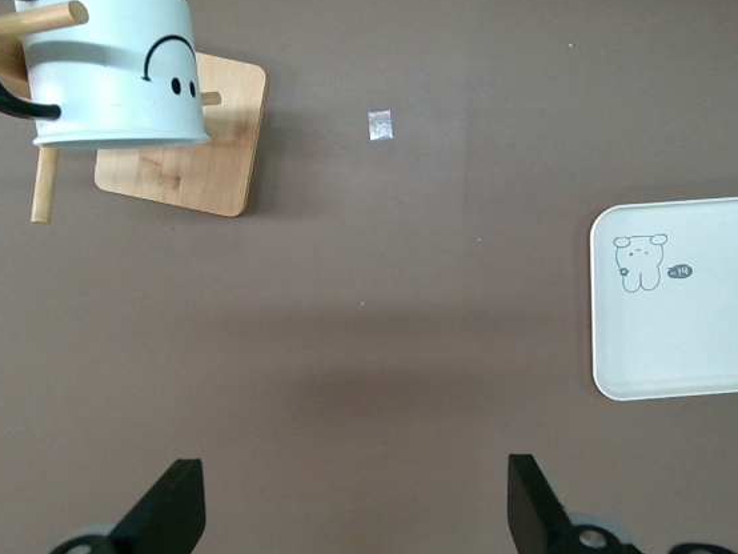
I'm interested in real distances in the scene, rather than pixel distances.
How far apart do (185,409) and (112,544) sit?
52.0 cm

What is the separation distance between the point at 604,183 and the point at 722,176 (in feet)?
0.430

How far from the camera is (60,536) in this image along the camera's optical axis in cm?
62.6

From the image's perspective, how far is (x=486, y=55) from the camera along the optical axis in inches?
21.15

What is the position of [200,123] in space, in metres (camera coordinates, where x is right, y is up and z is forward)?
(-0.102, 0.094, 0.317)

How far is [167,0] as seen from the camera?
286 mm

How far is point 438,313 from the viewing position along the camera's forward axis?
0.575 meters

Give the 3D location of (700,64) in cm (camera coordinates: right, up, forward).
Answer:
(35.3, 22.7, 53.0)

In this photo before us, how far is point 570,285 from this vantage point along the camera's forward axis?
0.565 m

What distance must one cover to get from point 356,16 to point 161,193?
0.279 metres

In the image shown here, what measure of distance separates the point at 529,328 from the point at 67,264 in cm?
52.0

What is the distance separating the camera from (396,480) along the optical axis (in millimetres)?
602

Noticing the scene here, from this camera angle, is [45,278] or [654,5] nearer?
[654,5]

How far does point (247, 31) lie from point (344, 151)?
6.30 inches

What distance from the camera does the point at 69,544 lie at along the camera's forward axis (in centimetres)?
10.8

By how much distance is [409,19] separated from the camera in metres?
0.536

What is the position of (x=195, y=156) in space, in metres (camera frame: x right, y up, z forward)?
(-0.184, 0.128, 0.554)

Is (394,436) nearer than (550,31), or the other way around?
(550,31)

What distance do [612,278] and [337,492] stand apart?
0.398 meters

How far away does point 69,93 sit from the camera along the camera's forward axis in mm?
270

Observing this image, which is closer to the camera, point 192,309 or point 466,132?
point 466,132
